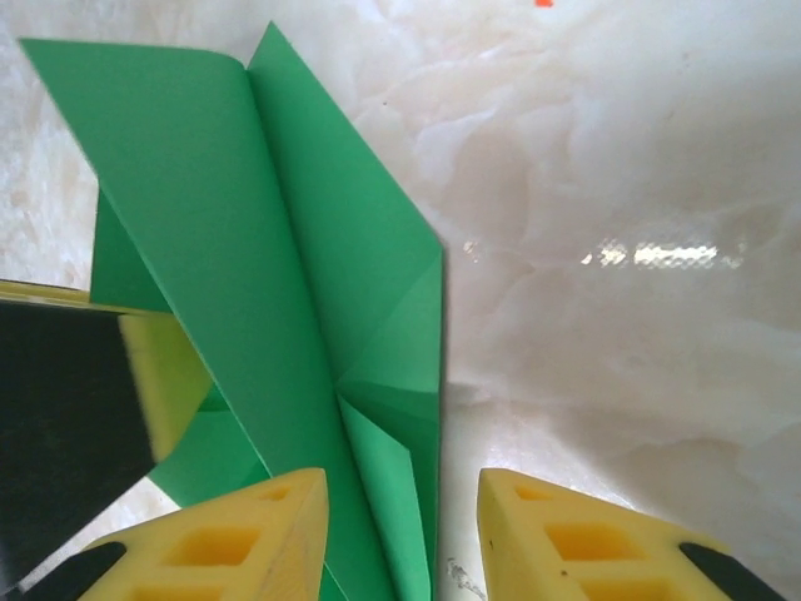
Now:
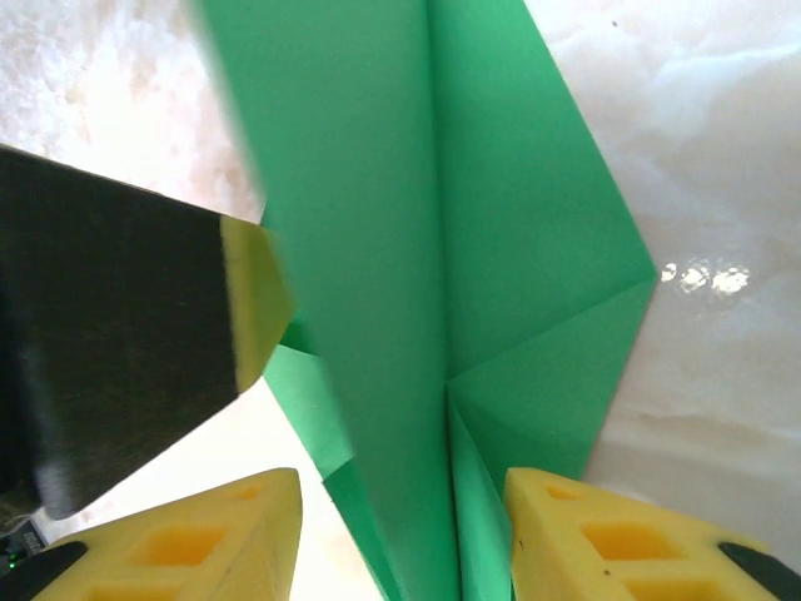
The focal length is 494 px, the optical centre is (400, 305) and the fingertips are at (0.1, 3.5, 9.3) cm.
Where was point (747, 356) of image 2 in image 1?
[512, 345]
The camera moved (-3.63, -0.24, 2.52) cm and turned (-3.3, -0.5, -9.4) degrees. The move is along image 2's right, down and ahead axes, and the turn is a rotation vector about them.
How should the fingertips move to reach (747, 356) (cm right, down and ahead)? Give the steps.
In image 1: (512, 345)
Lens distortion: small
With the camera's turn undone = (512, 345) rotated by (3.3, 0.5, 9.4) degrees = (510, 335)
Disparity in x = 510 − 747 = -237 px
Pixels from centre = 510 − 400 = 110 px
Depth = (focal length × move right − pixels from centre × move ahead) / disparity = (494 × (-3.63) − 110 × 2.52) / (-237) = (-1793.22 − 277.2) / (-237) = -2070.42 / (-237) = 8.7 cm
Right of the camera = (x − centre x) × depth / focal length = (747 − 400) × 8.7 / 494 = 6.1 cm
Down from the camera = (y − centre y) × depth / focal length = (356 − 305) × 8.7 / 494 = 0.9 cm
Offset = (right, down, depth) − fingertips = (6.1, 0.9, 8.7) − (0.1, 3.5, 9.3) = (6.0, -2.6, -0.6) cm
Would the fingertips close on that exact spot? no
